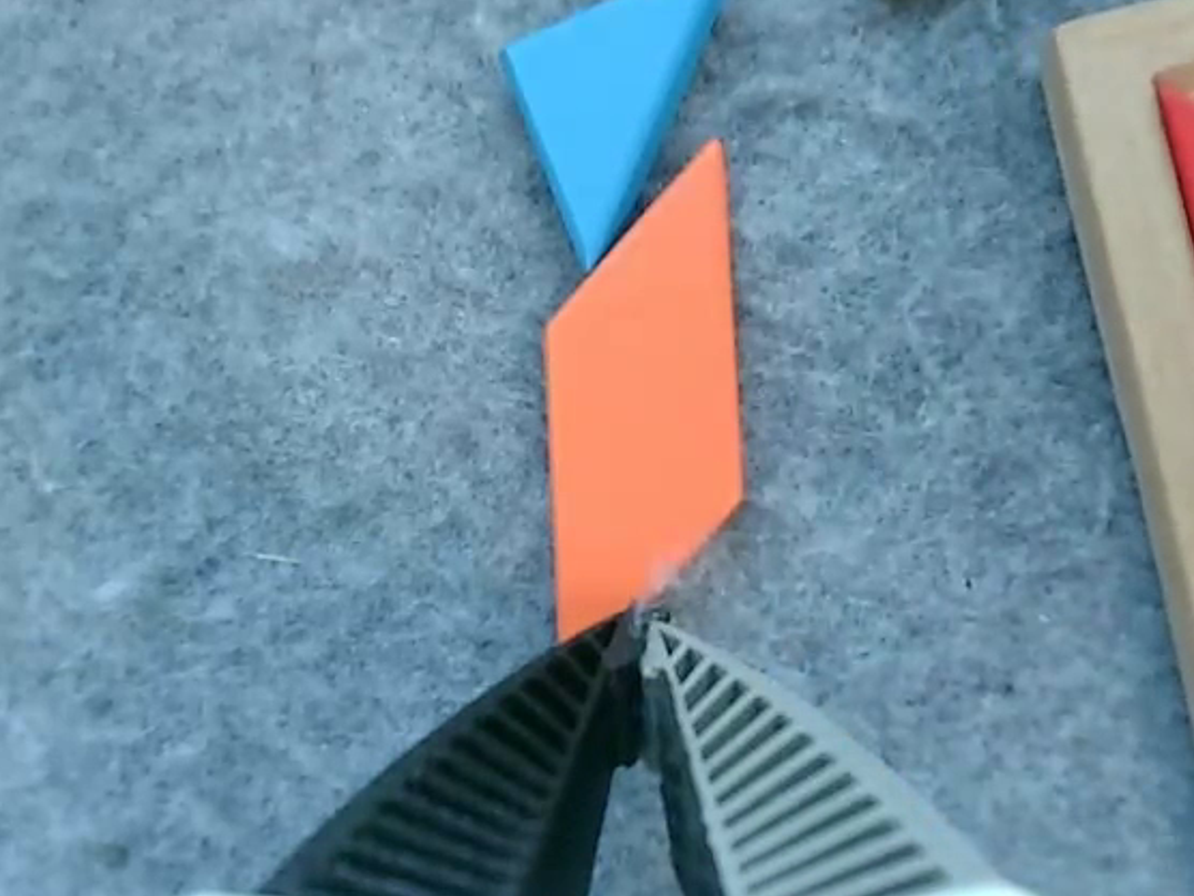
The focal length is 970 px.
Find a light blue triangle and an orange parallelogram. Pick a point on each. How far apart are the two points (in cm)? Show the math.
Light blue triangle: pixel (610, 78), depth ≈ 12.9 cm
Orange parallelogram: pixel (641, 394), depth ≈ 12.5 cm
Difference across the image ≈ 4.2 cm
Depth difference = 12.9 - 12.5 = 0.4 cm
Distance = √(difference across the image² + depth difference²) = √(4.2² + 0.4²) = 4.2 cm
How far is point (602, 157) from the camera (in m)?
0.13
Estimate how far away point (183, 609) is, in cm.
13.8
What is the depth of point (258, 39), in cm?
14.3
